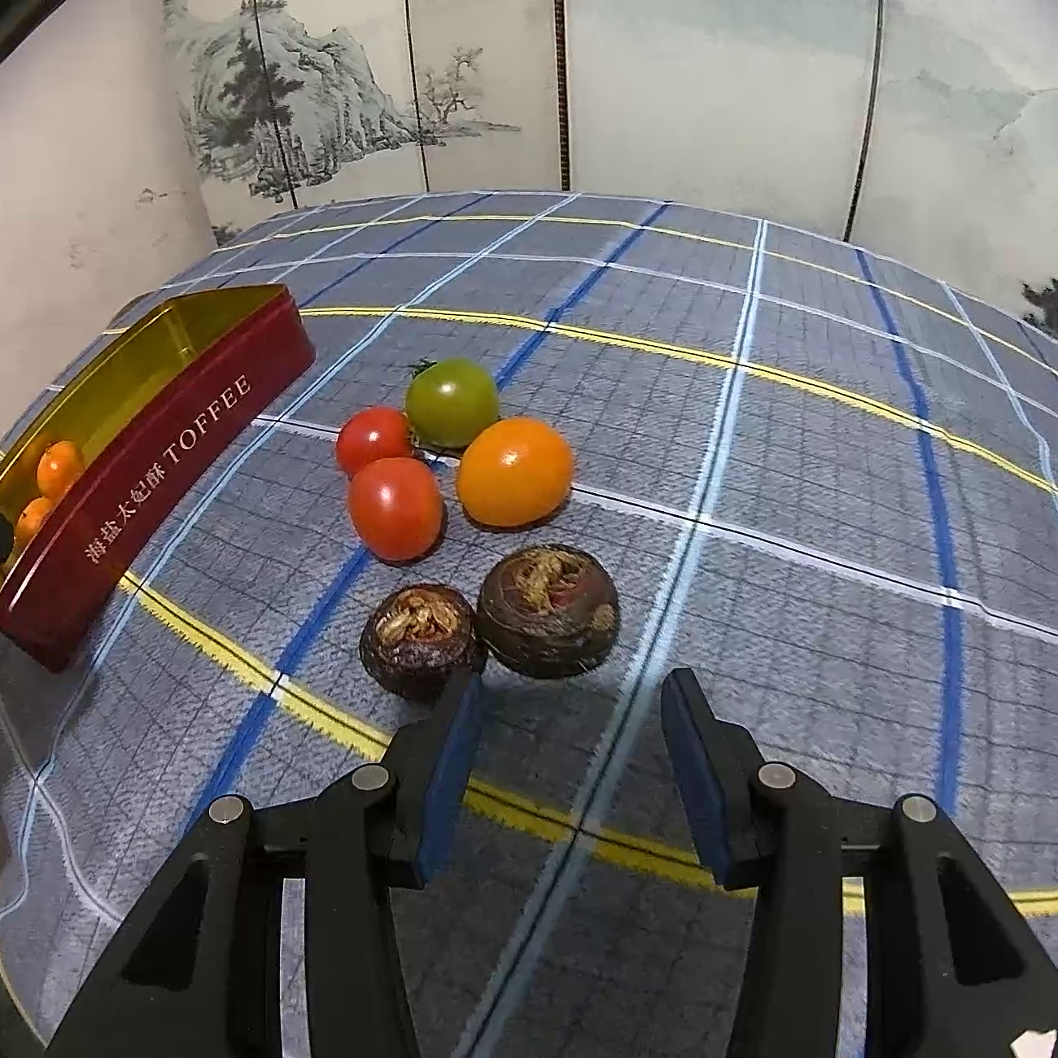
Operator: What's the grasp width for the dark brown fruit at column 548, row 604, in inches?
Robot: 1.5 inches
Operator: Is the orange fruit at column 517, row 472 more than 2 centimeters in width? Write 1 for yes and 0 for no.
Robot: 1
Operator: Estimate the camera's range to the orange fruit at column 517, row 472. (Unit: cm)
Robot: 15.3 centimeters
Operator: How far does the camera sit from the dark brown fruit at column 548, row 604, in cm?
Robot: 12.7 centimeters
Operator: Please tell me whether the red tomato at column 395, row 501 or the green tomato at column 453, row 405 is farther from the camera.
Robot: the green tomato
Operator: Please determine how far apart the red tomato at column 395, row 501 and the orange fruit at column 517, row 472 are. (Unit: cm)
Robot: 3.9 centimeters
